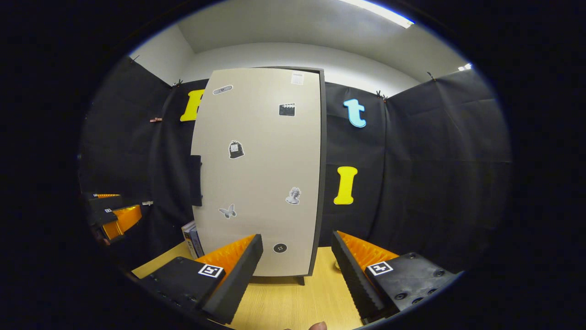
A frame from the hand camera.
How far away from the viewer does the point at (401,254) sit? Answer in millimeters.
596 mm
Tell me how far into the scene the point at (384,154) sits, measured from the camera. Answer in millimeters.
976 mm
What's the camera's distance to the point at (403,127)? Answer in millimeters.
791 mm
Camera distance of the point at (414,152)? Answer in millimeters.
690 mm
